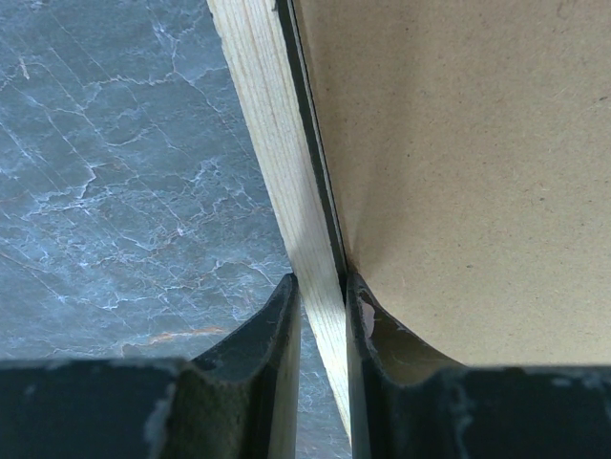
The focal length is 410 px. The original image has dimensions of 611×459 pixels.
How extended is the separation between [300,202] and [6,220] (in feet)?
0.458

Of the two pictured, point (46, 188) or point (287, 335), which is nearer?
point (287, 335)

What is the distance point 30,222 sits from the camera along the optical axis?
18.5 centimetres

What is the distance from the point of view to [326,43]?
10.6cm

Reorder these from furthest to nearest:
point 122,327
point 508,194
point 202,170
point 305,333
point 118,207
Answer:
1. point 122,327
2. point 305,333
3. point 118,207
4. point 202,170
5. point 508,194

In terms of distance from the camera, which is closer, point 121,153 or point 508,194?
point 508,194

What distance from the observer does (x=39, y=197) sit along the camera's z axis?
17.3cm

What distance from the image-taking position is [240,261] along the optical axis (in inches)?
6.74

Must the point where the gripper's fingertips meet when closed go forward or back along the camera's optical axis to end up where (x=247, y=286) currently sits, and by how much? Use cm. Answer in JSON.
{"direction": "forward", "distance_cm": 3.2}

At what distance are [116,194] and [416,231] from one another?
113mm

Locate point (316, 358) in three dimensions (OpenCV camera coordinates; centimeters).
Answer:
(0.6, 6.4, 20.5)

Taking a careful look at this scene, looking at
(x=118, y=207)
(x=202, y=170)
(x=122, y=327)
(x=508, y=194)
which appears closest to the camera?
(x=508, y=194)

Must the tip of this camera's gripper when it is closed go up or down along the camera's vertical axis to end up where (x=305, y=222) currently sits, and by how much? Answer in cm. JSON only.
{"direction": "up", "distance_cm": 2.1}

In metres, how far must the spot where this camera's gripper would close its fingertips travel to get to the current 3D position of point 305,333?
0.054

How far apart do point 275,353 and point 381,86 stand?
75 mm

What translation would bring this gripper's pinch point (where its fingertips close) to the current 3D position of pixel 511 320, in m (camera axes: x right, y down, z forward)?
(0.075, 0.017, 0.010)

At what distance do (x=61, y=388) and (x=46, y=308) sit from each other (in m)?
0.234

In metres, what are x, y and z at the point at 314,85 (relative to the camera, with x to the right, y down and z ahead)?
(0.003, -0.040, 0.114)

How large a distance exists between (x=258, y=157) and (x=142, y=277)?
100mm

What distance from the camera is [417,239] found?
0.469 ft

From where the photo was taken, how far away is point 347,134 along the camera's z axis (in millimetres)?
122

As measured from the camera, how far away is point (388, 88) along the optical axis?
4.36 inches

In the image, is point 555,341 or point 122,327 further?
point 122,327

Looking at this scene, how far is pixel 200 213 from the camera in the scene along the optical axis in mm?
158

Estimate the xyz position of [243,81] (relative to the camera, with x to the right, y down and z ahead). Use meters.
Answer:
(-0.016, -0.039, 0.110)

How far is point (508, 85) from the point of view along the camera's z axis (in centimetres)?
10.3
